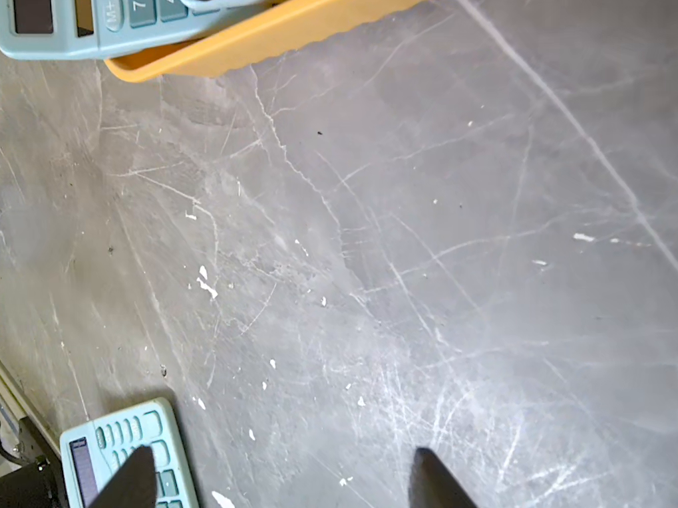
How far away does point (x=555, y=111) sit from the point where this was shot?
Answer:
Approximately 18.5 cm.
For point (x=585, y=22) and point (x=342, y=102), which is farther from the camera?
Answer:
Point (x=342, y=102).
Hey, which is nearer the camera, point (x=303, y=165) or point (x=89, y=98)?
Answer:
Point (x=303, y=165).
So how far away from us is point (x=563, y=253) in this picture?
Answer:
Approximately 19.1 cm.
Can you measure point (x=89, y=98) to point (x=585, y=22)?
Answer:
Approximately 39.8 cm.
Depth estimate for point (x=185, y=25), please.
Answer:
Approximately 21.1 cm.
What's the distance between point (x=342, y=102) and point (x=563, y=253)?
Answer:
Approximately 12.1 cm.
